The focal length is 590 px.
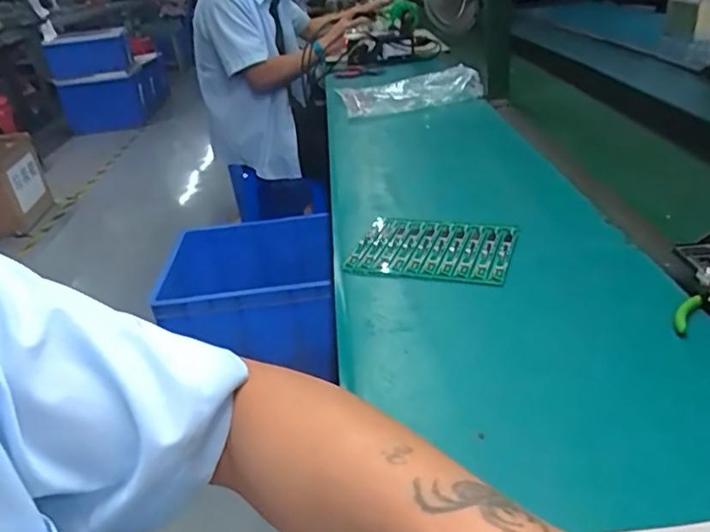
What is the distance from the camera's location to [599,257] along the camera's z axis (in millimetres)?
589

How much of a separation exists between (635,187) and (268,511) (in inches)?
24.63

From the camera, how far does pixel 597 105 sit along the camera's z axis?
3.307 ft

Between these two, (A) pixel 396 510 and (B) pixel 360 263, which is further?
(B) pixel 360 263

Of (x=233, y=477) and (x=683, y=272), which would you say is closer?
(x=233, y=477)

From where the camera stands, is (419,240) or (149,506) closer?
(149,506)

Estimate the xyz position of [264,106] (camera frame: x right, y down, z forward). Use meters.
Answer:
(-0.264, -0.465, 1.712)

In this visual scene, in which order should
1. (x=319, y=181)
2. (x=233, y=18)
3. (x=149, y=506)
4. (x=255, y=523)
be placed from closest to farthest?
(x=149, y=506) < (x=255, y=523) < (x=233, y=18) < (x=319, y=181)

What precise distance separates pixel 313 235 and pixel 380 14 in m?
0.629

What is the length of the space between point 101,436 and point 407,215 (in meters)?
0.474

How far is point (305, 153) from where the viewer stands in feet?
5.924

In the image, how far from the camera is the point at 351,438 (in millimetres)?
276

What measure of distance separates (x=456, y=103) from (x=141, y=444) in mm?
924

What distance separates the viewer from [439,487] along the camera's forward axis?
23.1 cm

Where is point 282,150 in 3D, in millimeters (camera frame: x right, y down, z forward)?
(-216, -343, 1744)

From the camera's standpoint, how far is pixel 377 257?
61.8 cm

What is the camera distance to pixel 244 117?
174.0cm

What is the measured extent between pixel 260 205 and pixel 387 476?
173.8 centimetres

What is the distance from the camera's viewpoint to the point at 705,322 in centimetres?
45.6

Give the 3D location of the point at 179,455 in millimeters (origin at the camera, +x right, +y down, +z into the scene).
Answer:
(-88, 95, 295)

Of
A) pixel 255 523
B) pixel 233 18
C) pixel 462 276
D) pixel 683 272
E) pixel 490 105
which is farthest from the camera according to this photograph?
pixel 233 18

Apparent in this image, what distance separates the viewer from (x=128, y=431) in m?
0.288

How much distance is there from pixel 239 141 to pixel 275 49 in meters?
0.296
